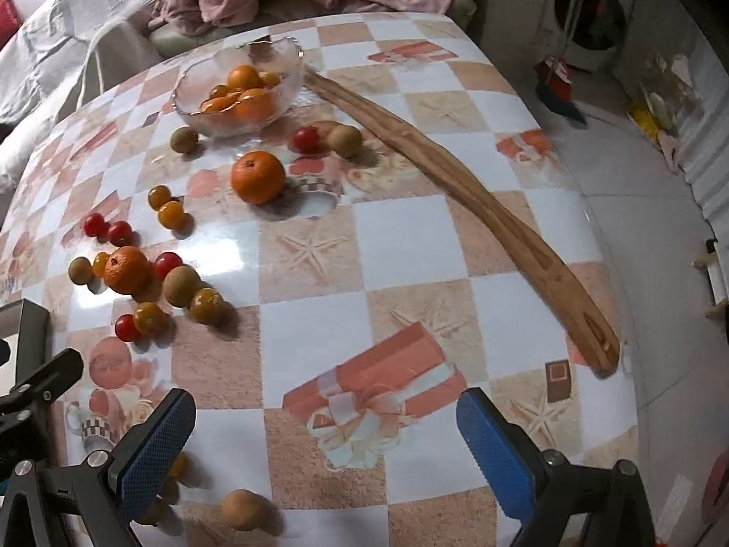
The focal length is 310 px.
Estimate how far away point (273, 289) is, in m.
0.19
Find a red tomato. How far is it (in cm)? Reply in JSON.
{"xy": [168, 260], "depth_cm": 19.2}
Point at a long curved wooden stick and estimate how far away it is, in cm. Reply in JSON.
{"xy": [533, 256], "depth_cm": 16.2}
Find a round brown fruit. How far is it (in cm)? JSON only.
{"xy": [207, 308], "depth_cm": 17.6}
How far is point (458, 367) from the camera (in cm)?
16.3
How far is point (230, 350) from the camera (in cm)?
18.5
